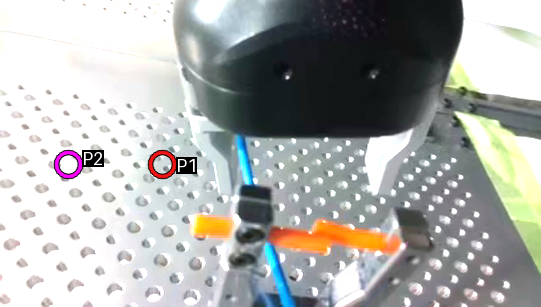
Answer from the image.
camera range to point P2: 25.7 cm
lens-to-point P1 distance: 27.4 cm
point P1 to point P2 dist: 6.0 cm
